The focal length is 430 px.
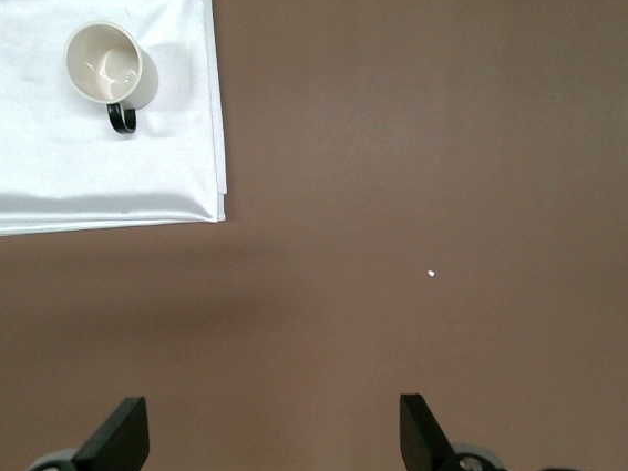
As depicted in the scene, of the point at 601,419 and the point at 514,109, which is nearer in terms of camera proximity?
the point at 514,109

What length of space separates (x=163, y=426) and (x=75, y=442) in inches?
5.54

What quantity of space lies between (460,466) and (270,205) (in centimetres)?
54.6

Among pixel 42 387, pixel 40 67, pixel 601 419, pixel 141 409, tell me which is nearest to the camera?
pixel 141 409

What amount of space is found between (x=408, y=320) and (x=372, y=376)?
0.343ft

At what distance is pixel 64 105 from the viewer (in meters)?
0.595

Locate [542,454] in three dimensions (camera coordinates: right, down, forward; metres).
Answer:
(0.380, 0.366, 0.710)

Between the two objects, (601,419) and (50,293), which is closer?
(50,293)

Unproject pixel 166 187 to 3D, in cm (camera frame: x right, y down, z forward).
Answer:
(-21.2, -6.8, 61.1)

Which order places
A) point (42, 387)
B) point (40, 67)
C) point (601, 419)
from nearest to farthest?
point (40, 67)
point (42, 387)
point (601, 419)

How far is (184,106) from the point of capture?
60.3 centimetres

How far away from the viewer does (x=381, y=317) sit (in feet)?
2.174

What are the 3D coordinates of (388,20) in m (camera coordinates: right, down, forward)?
(0.104, -0.303, 0.612)

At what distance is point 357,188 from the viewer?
638mm

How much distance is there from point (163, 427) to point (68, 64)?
1.766 ft

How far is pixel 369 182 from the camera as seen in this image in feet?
2.091

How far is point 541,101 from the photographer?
2.099 ft

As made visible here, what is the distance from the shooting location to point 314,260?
0.645 metres

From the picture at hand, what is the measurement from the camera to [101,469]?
11.2 centimetres

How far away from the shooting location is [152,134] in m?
0.605

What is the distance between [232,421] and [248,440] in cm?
4.2

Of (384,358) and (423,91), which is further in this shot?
(384,358)

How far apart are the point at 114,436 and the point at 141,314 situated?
1.835ft
